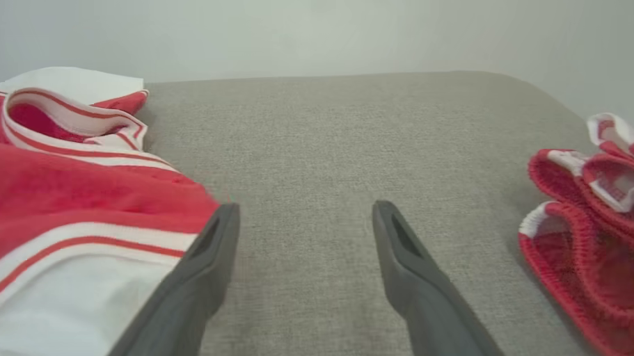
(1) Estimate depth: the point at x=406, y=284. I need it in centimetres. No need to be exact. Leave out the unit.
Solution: 8
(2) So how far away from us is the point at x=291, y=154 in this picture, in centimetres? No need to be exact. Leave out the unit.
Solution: 25
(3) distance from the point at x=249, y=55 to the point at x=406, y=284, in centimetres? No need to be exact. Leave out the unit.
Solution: 52
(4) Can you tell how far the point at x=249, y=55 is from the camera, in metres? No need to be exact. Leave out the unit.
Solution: 0.54
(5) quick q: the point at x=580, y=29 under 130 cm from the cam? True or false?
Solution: True.
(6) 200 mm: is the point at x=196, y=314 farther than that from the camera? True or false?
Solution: False.
